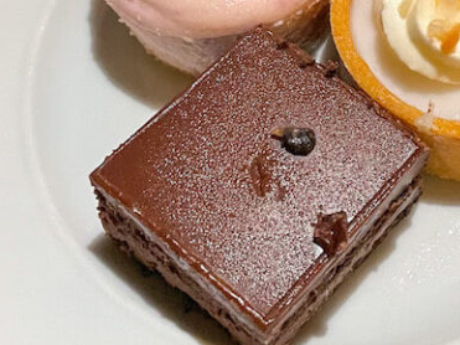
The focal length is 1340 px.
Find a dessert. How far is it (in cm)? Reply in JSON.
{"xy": [260, 188], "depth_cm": 20.3}
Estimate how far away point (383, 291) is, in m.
0.216
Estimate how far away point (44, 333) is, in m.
0.199
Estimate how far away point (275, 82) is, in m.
0.211
